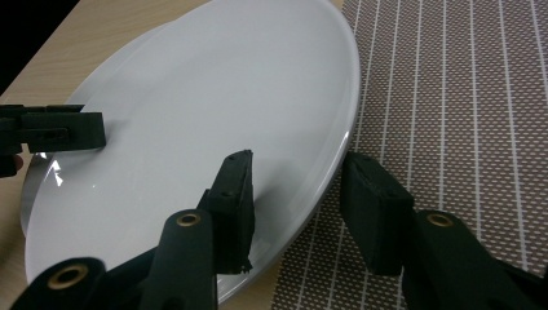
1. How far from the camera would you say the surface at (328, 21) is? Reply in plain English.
Approximately 12.8 centimeters.
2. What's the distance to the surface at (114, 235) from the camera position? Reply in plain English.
Roughly 15.5 centimeters.
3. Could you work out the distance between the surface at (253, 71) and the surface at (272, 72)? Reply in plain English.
Somewhere around 1.4 centimeters.
